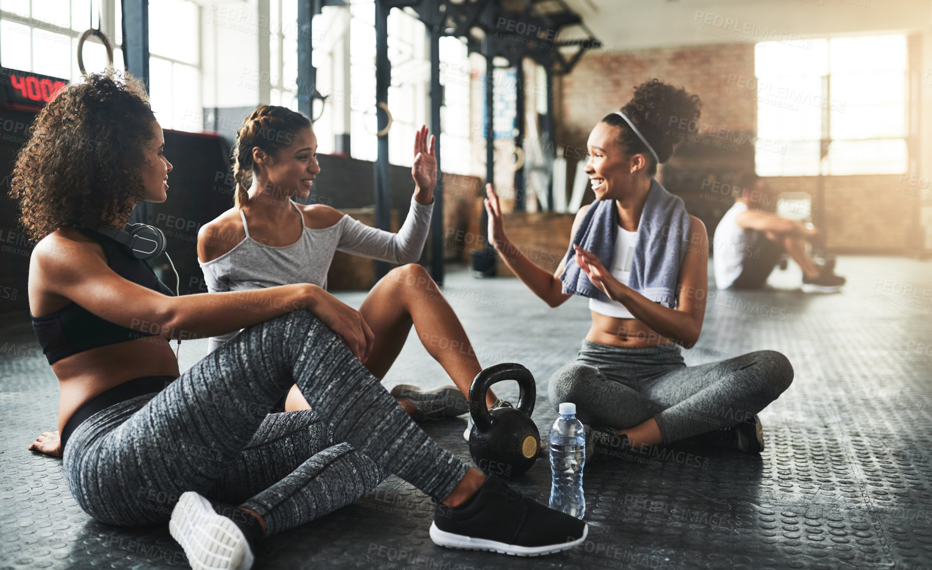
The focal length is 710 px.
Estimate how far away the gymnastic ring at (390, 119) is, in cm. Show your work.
Endpoints: (384, 102), (383, 136)
Actual span ≈ 29.5 cm
Apparent span = √((384 − 383)² + (136 − 102)²) = 34 px
Depth = focal length × actual span / apparent span = 710 × 29.5 / 34 = 616.0 cm
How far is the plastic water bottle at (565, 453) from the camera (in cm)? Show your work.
Endpoints: (568, 402), (566, 513)
Actual span ≈ 25.8 cm
Apparent span = √((568 − 566)² + (513 − 402)²) = 111 px
Depth = focal length × actual span / apparent span = 710 × 25.8 / 111 = 165.0 cm
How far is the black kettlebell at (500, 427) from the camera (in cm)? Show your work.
Endpoints: (505, 362), (505, 477)
Actual span ≈ 27.8 cm
Apparent span = 477 − 362 = 115 px
Depth = focal length × actual span / apparent span = 710 × 27.8 / 115 = 171.6 cm
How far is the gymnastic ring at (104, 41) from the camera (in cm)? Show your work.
Endpoints: (85, 30), (85, 78)
Actual span ≈ 21.0 cm
Apparent span = 78 − 30 = 48 px
Depth = focal length × actual span / apparent span = 710 × 21.0 / 48 = 310.6 cm
